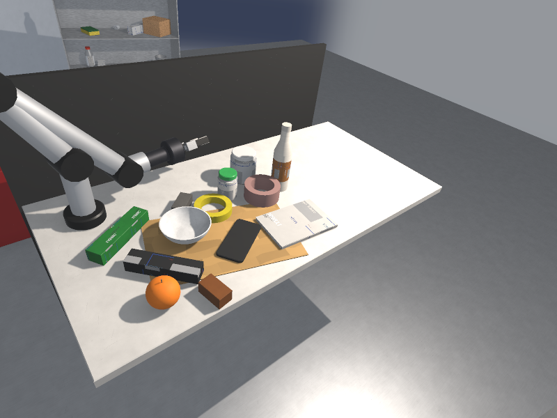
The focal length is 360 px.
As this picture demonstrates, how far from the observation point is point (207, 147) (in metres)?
1.454

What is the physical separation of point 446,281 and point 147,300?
1992mm

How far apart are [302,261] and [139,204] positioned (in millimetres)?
517

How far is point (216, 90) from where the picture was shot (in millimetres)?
1333

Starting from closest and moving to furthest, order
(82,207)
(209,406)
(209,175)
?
(82,207)
(209,175)
(209,406)

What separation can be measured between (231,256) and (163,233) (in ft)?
0.597

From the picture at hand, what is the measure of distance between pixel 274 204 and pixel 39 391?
1295 millimetres

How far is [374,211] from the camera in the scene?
1.174 m

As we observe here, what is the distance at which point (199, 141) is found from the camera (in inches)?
45.11

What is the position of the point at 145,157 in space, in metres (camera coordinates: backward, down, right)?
(-1.049, -0.153, -0.392)

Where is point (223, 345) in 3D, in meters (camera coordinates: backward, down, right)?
(-1.732, 0.661, -0.265)

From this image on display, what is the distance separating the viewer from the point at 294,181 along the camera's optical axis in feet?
4.133

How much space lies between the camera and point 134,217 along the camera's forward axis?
0.969 meters

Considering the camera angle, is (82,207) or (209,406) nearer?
(82,207)

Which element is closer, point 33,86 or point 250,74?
point 33,86

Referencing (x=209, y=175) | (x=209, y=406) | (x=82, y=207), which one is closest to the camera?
(x=82, y=207)

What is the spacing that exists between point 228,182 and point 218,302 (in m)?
0.404

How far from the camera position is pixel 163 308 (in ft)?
2.542

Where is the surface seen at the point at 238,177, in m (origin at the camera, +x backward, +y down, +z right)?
(-1.188, -0.103, -0.133)

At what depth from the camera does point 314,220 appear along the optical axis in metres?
1.083

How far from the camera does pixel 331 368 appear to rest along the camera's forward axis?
1700 millimetres

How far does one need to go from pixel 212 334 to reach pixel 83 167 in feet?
3.814
